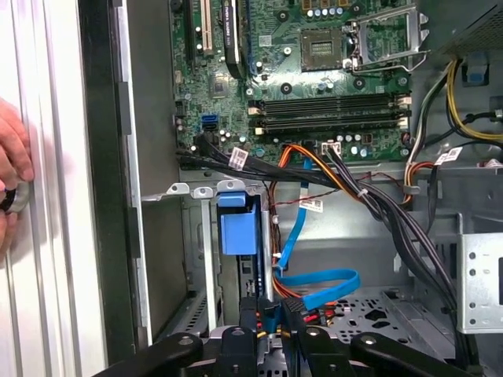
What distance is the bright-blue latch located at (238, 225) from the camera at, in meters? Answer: approximately 0.198 meters
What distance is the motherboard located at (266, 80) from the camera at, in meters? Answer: approximately 0.329 meters
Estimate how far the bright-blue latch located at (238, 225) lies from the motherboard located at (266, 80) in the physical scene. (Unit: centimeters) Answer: approximately 19.2 centimeters
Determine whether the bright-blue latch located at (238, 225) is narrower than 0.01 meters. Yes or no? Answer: no
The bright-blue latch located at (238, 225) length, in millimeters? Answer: approximately 41 millimeters
